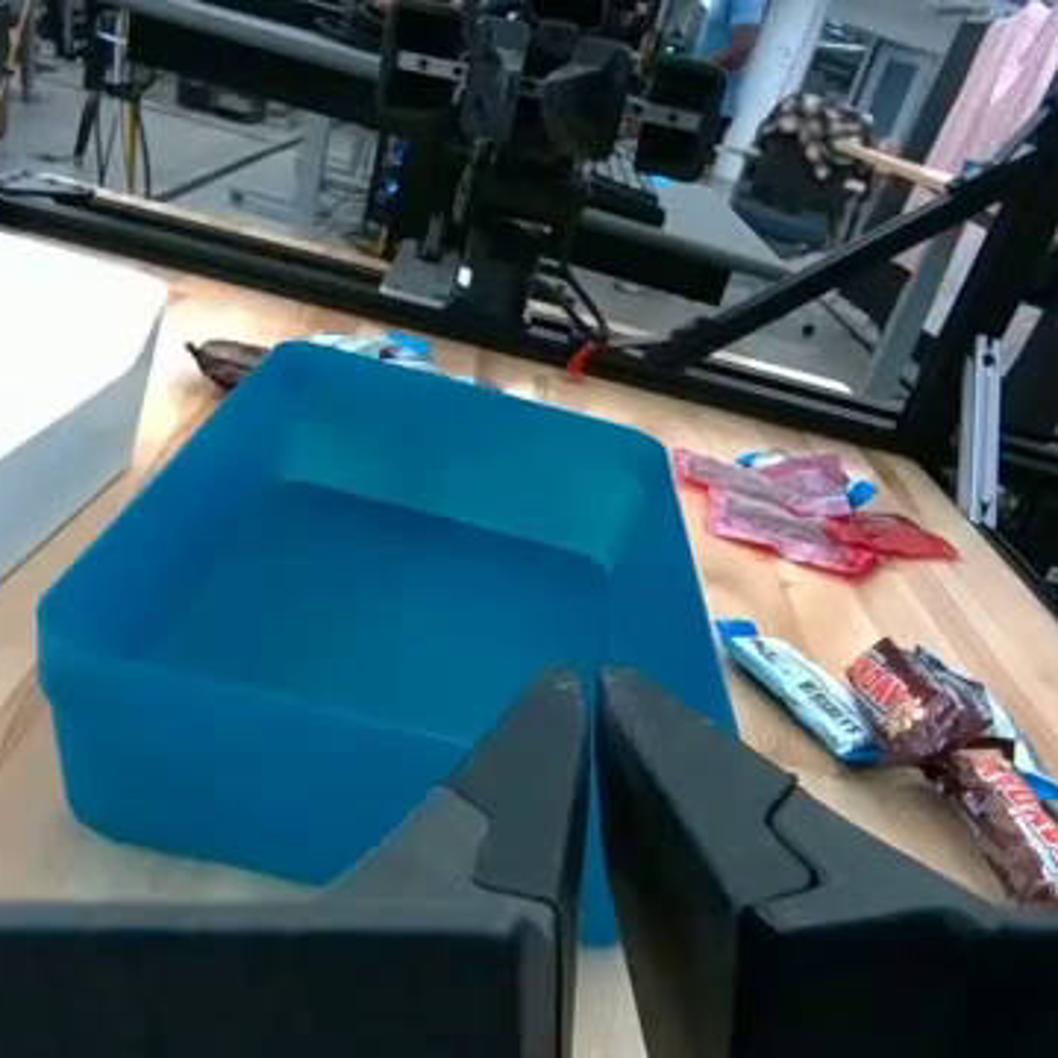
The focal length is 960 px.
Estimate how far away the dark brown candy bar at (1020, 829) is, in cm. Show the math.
Physical span: about 2.6 cm
Endpoints: (985, 853), (1046, 812)
Span in the image = sqrt((1046 - 985)^2 + (853 - 812)^2) = 73 px
Distance from the camera = focal length * physical span / span in the image = 960 * 2.6 / 73 = 34.2 cm
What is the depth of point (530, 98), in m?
0.537
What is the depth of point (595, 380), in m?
0.720
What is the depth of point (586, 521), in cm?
46.3
